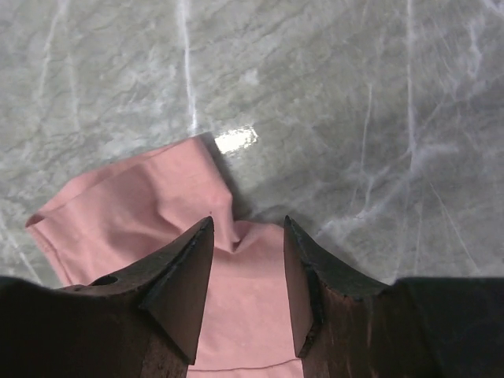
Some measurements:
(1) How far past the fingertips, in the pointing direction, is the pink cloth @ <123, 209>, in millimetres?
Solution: 21mm
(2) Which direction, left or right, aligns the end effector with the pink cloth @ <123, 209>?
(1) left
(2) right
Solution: (1)
